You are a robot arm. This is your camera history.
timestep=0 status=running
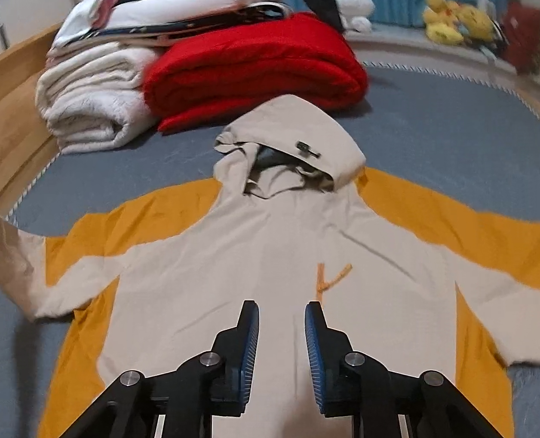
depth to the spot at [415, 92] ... 677mm
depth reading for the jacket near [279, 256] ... 335mm
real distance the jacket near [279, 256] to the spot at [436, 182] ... 308mm
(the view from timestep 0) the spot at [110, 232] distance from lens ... 420mm
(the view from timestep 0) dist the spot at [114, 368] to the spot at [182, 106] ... 622mm
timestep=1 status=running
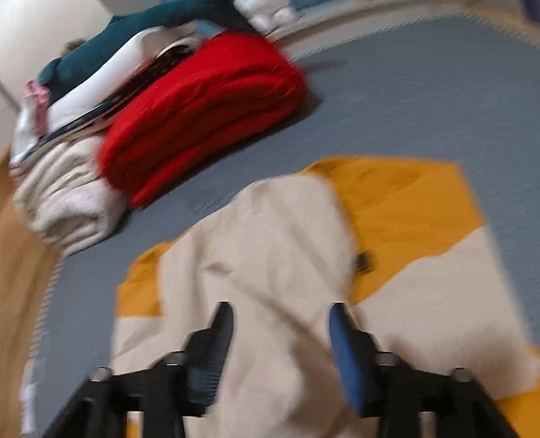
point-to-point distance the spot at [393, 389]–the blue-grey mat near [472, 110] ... 475mm
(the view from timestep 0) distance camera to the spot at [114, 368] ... 247mm
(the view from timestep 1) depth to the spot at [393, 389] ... 59mm
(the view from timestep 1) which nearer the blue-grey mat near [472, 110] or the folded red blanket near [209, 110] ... the blue-grey mat
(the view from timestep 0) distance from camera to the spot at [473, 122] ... 531mm
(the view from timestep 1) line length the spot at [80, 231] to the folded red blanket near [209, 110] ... 621mm
